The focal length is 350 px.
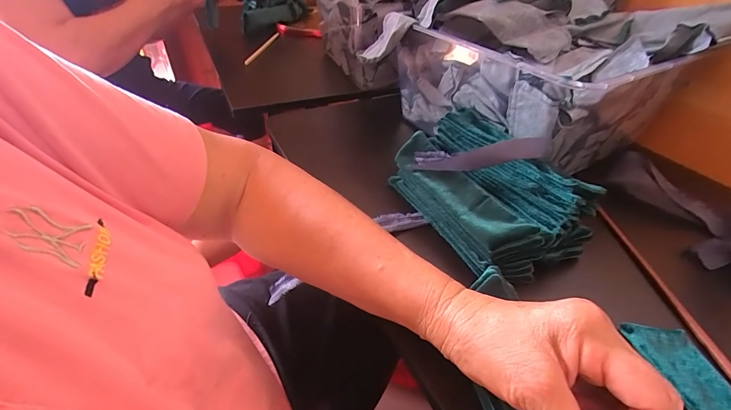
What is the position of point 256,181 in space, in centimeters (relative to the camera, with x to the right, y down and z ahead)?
(-9.2, -2.0, 29.9)

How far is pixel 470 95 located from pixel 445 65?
0.059 metres

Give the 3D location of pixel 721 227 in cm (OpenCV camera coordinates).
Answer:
(40.3, 2.6, 40.0)

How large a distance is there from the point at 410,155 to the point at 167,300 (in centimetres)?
28.2

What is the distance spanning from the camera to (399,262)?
25.6 centimetres

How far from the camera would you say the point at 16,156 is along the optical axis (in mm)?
165

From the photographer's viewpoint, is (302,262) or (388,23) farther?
(388,23)

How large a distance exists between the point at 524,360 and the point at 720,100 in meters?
0.506

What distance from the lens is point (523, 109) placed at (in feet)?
1.220

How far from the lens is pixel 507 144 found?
32.3 cm

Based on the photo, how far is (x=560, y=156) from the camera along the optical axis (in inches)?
15.23

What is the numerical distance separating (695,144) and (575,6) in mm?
266

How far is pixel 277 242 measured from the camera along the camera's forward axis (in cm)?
29.2

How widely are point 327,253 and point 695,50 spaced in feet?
1.462

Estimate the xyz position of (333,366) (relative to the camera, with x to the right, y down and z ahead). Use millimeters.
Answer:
(-49, 246, 539)

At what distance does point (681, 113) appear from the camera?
0.501 metres

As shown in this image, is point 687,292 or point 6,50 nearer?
point 6,50

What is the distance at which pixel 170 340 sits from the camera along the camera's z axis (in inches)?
7.57

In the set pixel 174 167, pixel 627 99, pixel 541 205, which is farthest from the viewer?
pixel 627 99

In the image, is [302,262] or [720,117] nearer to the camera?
[302,262]

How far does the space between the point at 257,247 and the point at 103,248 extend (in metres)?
0.133

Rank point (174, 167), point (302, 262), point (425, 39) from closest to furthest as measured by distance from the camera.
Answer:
point (174, 167) → point (302, 262) → point (425, 39)

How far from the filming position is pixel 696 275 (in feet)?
1.155
